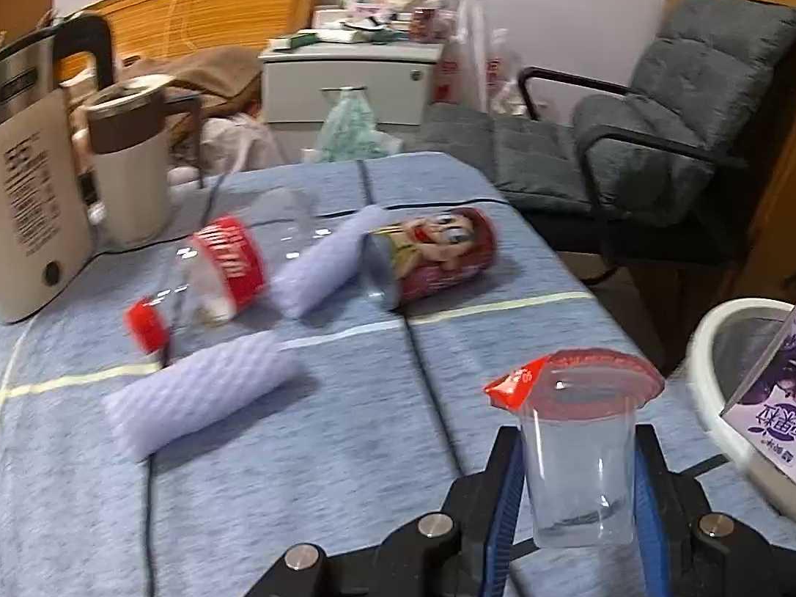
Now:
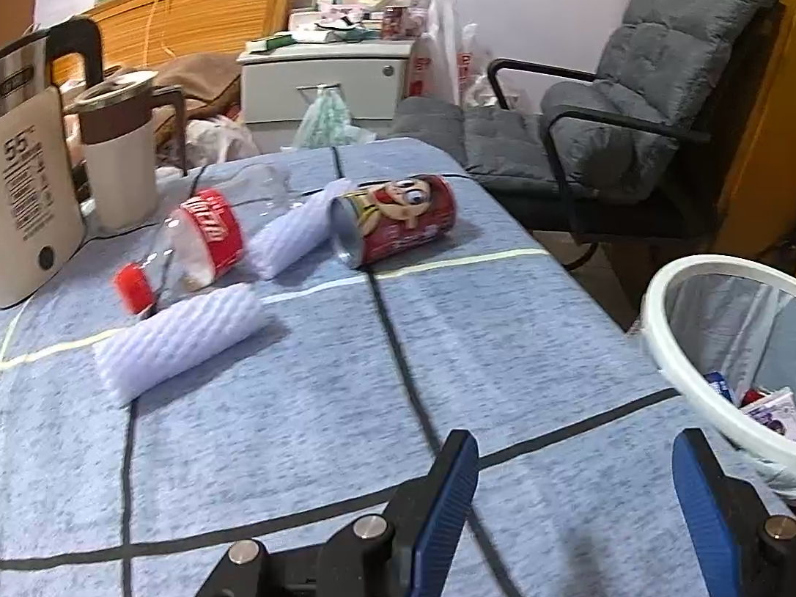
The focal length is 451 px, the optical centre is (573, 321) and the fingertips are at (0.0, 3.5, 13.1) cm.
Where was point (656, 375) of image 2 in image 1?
[707, 440]
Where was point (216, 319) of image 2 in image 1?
[240, 372]
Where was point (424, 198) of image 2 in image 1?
[465, 236]
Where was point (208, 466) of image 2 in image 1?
[239, 538]
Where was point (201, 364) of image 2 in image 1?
[224, 419]
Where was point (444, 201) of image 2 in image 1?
[485, 237]
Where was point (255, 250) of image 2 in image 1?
[279, 287]
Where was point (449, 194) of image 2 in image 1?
[489, 229]
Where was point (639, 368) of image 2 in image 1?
[689, 431]
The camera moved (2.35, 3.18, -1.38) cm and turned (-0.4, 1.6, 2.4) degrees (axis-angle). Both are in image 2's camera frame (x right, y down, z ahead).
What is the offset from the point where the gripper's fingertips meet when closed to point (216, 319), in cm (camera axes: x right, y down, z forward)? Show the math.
Same point in image 1: (240, 372)
Lens distortion: too large to triangulate
Estimated depth ~ 18.7 cm
Right of the camera ~ -19.2 cm
Down from the camera ~ -0.1 cm
Offset = (right, down, depth) - fingertips = (-19.2, -0.1, 18.7) - (0.0, 3.5, 13.1) = (-19.2, -3.6, 5.6) cm
Between the fingers? no
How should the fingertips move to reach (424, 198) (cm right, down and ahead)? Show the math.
Same point in image 1: (465, 236)
Lens distortion: too large to triangulate
Estimated depth ~ 29.3 cm
Right of the camera ~ -10.3 cm
Down from the camera ~ -8.5 cm
Offset = (right, down, depth) - fingertips = (-10.3, -8.5, 29.3) - (0.0, 3.5, 13.1) = (-10.3, -12.0, 16.2) cm
Between the fingers? no
